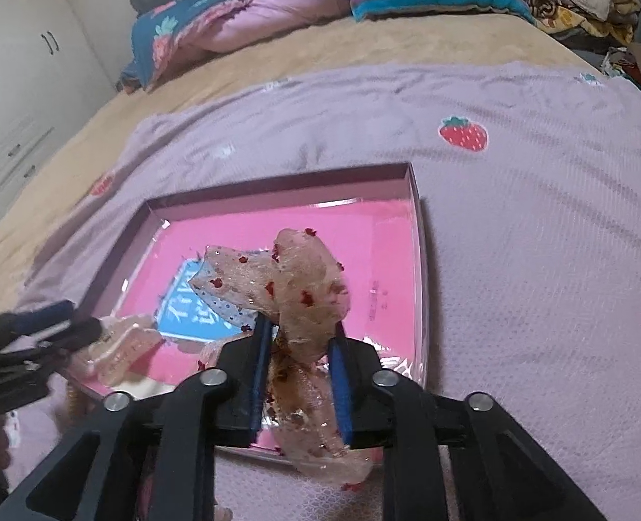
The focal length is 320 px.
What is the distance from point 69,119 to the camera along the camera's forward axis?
67.67 inches

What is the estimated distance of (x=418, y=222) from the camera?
0.219 meters

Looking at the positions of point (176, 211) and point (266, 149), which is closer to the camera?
point (176, 211)

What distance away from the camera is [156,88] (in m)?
1.042

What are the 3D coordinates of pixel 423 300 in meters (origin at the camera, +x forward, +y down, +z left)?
(0.183, 0.025, -0.061)

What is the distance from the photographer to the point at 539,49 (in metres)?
0.455

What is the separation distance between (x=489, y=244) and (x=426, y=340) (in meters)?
0.109

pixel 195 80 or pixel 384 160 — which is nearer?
pixel 384 160

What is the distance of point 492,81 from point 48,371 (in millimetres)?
596

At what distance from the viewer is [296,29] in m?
0.968

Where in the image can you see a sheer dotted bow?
(299, 287)

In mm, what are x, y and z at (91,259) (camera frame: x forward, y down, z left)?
(342, 4, 302)

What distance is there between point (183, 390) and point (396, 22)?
3.417 feet

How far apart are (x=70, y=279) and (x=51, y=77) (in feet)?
8.117

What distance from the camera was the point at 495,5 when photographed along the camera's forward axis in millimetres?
650

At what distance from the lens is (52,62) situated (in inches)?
55.85

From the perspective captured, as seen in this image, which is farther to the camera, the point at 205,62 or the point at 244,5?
the point at 205,62

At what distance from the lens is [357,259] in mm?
250
